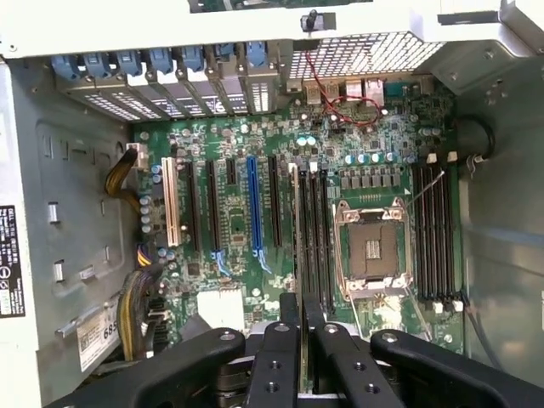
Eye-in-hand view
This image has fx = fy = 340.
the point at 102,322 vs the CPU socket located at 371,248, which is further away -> the CPU socket located at 371,248
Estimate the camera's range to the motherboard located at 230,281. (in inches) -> 13.2 inches
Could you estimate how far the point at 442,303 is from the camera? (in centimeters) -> 33.1 centimeters
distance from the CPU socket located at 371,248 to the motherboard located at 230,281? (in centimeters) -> 14.6 centimeters
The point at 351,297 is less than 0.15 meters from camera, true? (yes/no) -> no
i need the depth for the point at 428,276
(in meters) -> 0.337 meters
